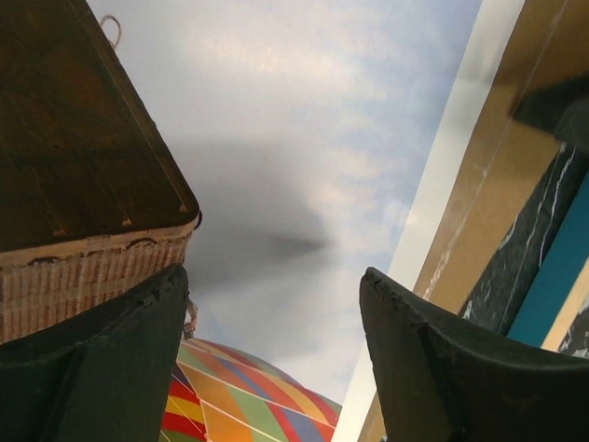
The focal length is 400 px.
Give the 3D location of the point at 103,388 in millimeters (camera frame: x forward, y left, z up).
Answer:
(78, 38, -34)

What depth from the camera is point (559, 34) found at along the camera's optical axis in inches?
6.47

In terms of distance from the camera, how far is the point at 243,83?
0.425 ft

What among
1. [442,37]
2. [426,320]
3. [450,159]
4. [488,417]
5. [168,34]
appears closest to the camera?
[488,417]

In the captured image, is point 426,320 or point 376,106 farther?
point 376,106

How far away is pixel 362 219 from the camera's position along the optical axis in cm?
16.5

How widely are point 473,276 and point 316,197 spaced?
3.89 inches

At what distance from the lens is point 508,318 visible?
22.7cm

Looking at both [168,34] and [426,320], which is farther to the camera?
[168,34]

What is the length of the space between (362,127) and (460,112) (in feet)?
0.143

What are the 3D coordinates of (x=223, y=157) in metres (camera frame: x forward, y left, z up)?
(0.136, 0.024, 0.022)

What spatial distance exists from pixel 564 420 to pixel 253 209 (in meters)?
0.112

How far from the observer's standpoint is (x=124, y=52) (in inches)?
4.57

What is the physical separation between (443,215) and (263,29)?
0.108m

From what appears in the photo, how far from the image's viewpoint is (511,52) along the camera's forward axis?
6.30 inches

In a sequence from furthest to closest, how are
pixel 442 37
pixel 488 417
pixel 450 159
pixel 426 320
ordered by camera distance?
1. pixel 450 159
2. pixel 442 37
3. pixel 426 320
4. pixel 488 417

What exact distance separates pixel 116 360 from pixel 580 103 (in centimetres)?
14.5

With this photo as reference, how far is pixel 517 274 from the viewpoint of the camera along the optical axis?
0.711 feet

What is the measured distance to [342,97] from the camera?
0.468 ft

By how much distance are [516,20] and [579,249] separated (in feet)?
0.387

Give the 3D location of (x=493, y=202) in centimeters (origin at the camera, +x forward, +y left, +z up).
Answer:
(18.7, -9.1, 0.8)

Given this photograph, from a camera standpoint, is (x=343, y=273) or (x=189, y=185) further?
(x=343, y=273)

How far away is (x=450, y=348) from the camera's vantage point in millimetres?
75
